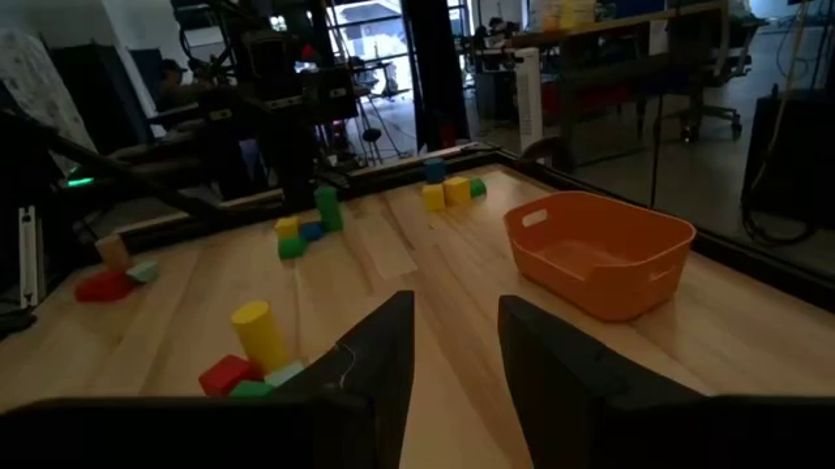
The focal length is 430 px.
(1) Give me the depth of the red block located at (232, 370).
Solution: Somewhere near 31.9cm.
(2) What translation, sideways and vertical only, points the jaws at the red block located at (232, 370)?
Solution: 15.4cm left and 15.0cm down.
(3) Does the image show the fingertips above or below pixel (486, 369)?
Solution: The fingertips appear above pixel (486, 369) in the image.
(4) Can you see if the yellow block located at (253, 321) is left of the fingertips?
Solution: yes
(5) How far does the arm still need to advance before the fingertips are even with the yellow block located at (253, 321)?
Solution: About 18.5cm along the axis.
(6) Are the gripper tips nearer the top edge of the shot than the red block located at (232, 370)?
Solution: Yes.
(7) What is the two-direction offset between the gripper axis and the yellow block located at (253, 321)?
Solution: It's 14.0cm left and 11.8cm down in the gripper's frame.
